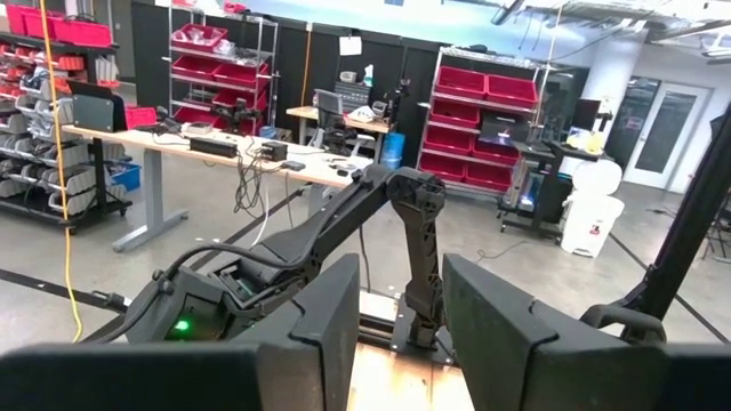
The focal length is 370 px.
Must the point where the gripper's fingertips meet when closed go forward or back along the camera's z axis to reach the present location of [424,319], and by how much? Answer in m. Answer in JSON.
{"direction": "forward", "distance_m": 0.617}

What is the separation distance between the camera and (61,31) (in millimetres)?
2158

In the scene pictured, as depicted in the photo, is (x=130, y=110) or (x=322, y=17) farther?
(x=322, y=17)

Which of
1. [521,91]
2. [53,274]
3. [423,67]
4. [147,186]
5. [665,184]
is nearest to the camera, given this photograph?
[53,274]

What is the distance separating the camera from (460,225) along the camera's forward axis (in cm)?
387.7

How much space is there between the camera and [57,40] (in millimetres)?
2177

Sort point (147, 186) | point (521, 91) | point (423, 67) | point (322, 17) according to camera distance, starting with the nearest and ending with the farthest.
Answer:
point (147, 186), point (521, 91), point (423, 67), point (322, 17)

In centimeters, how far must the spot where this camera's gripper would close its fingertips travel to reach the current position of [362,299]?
80.0

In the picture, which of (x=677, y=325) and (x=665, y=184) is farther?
(x=665, y=184)

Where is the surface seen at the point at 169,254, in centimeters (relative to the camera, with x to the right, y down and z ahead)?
(-136.8, 31.1, 252.8)

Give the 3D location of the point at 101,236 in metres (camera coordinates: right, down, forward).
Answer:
(-1.872, 0.197, 2.562)

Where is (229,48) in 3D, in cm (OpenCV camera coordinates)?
(-174.2, -200.2, 458.5)

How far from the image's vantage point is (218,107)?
2746mm

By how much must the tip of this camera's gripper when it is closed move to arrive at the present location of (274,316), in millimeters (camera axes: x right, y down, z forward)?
(-27, 1, -42)

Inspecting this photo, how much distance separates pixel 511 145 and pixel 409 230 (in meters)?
3.900

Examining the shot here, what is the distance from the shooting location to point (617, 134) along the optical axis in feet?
16.772

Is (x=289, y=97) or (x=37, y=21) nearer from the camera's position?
(x=37, y=21)

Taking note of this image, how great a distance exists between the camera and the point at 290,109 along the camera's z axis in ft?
15.884

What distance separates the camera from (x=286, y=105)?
4907 mm

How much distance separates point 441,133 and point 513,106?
32.65 inches

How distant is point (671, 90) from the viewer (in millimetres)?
4887

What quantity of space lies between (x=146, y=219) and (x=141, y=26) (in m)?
3.402

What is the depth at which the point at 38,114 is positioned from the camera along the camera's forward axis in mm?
2256

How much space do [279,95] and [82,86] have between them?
291.0cm

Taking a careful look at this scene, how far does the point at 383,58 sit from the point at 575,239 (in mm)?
3005

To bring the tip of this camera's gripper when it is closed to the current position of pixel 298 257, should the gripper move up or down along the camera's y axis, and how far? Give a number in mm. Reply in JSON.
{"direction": "down", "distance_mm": 35}

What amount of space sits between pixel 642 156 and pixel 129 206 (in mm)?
6221
